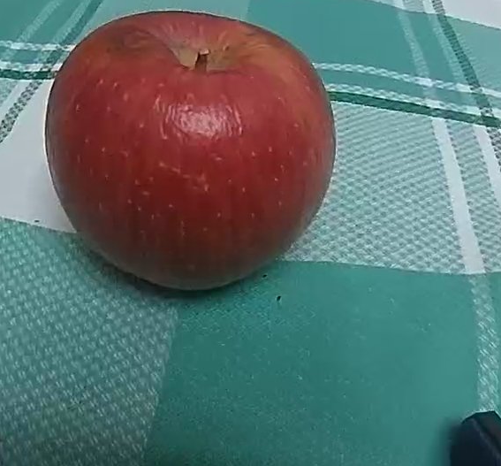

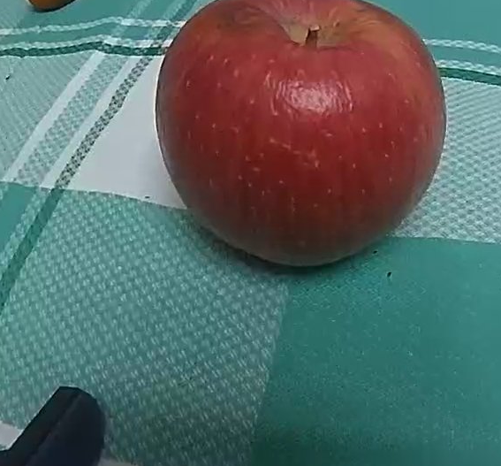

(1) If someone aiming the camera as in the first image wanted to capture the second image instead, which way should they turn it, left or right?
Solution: left
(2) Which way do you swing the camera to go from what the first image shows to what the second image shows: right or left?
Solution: left
